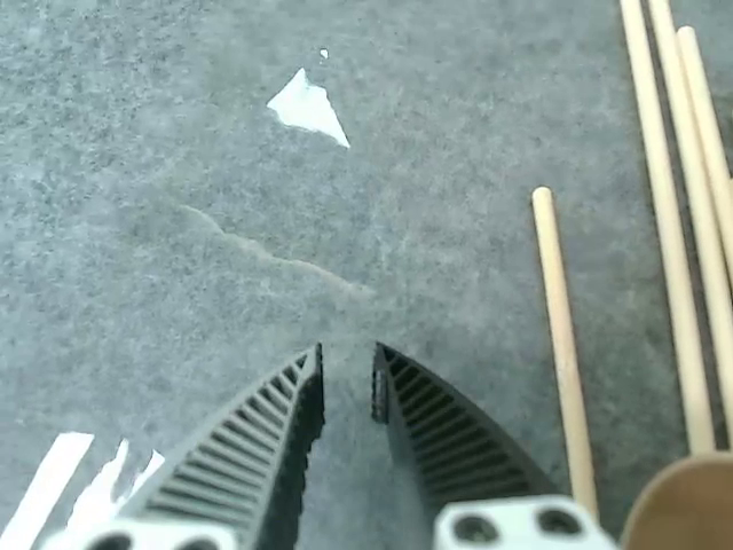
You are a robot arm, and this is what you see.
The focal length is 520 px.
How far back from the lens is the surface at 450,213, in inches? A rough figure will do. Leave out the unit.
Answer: 6
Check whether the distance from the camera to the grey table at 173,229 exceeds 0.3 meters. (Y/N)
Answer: N
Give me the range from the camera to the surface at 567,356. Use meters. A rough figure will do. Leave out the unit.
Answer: 0.14
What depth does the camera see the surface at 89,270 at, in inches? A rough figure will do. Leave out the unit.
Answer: 6
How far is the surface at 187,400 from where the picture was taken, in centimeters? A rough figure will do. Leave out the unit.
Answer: 15
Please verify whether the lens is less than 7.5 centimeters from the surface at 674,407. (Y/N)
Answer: N
